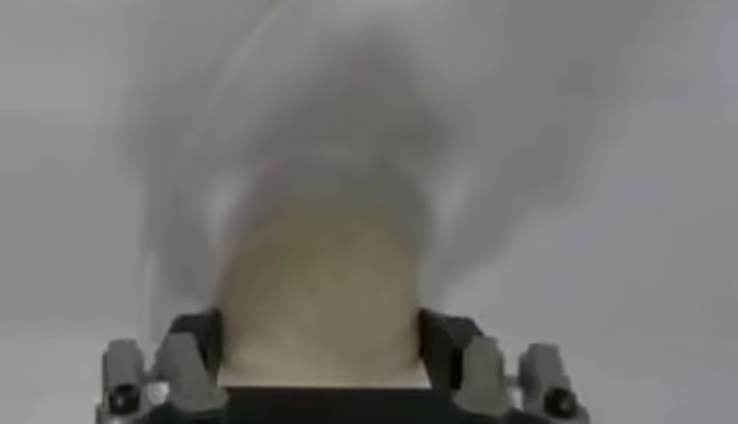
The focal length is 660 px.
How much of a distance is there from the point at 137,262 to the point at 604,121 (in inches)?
7.13

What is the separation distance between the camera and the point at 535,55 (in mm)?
245

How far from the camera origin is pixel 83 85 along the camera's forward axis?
236 millimetres

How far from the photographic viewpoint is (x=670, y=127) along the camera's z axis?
25.4cm

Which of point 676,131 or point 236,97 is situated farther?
point 676,131

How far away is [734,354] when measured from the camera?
26.4cm

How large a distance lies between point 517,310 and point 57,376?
17.6 cm

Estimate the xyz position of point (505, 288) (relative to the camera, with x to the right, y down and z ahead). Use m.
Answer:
(0.050, 0.028, 0.254)

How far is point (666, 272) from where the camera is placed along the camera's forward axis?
0.851 feet

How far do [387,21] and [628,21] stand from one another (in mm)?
88

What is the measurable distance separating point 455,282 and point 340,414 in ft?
0.345

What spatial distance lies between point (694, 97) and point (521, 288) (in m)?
0.094

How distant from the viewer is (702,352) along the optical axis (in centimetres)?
26.3

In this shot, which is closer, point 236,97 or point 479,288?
point 236,97

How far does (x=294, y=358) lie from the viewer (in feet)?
0.742

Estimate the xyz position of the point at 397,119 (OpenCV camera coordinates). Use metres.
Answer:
(0.009, -0.034, 0.240)

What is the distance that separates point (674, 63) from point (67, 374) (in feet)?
0.832

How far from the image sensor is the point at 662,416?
26.4cm

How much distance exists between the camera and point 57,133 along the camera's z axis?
0.775ft

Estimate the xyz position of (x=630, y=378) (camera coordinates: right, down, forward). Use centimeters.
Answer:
(9.6, 6.1, 26.1)
